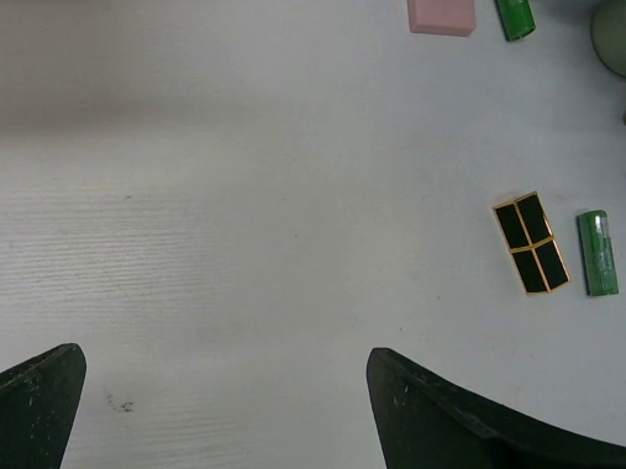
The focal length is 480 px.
Prompt: left or right of the jaws: the pink square near (458, 20)
Response: Right.

Prompt: Would lining up on the green tube near (592, 224) mean heading right? Yes or no?
Response: Yes.

Prompt: How far must the end effector move forward until its tips are level with the green tube near (592, 224) in centimeters?
Response: 20.4 centimeters.

Prompt: Looking at this photo, what's the depth of the pink square near (458, 20) in centimeters?
Response: 36.0 centimeters.

